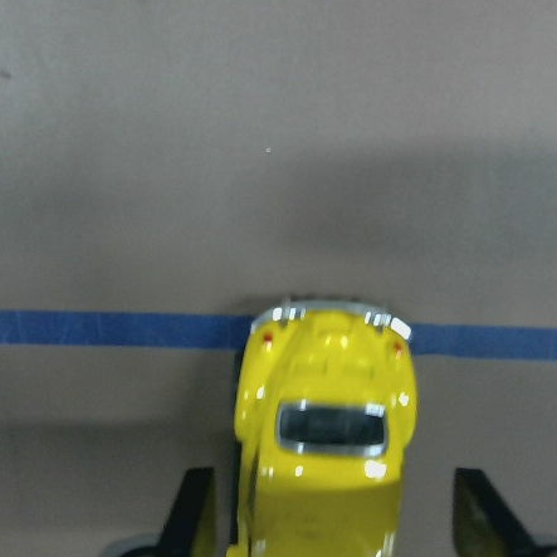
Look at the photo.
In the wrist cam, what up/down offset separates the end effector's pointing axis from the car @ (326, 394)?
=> up 3.4 centimetres
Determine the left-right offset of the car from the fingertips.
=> left 0.3 centimetres
